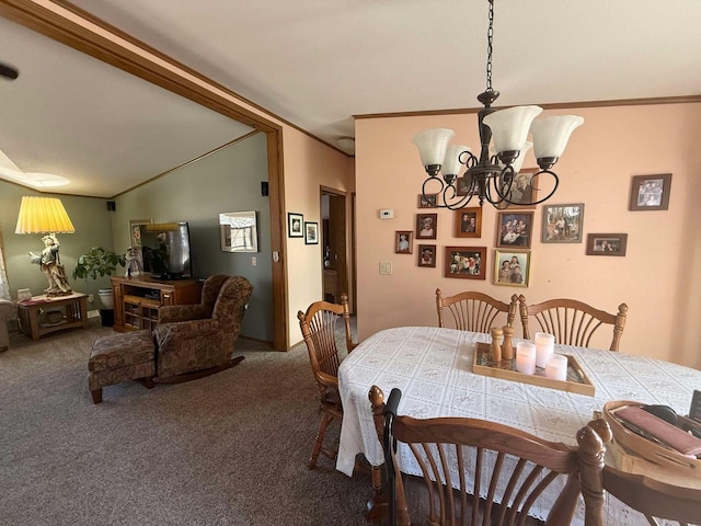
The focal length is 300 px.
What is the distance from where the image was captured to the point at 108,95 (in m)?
2.56

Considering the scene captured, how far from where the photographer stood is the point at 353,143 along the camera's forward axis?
153 inches

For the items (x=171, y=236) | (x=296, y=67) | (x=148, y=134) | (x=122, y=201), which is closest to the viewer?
(x=296, y=67)

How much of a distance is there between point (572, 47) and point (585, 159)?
95 centimetres

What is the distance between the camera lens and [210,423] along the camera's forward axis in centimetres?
220

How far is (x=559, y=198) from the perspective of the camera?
2443mm

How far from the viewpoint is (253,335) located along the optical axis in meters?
3.87

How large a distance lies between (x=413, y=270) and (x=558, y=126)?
1.83 m

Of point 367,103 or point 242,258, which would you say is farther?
point 242,258

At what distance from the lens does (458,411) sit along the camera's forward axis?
3.59 feet

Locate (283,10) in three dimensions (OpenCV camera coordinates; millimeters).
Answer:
(-342, -1280, 1506)

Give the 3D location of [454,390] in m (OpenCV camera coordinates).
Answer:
(0.43, 0.53, 1.24)

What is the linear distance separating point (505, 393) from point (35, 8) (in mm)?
2823

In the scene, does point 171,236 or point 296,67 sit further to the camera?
point 171,236

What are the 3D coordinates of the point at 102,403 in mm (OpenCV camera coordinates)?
(-2061, 1169, 2467)

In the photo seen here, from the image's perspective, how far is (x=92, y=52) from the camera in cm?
176

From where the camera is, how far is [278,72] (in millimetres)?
2141

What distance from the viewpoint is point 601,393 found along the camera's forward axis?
1.21 meters

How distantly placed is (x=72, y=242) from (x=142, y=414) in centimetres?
423

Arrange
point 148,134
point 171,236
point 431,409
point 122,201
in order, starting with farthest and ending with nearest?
point 122,201 → point 171,236 → point 148,134 → point 431,409

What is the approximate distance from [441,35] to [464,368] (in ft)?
5.98

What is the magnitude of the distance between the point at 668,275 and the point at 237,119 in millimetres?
3881
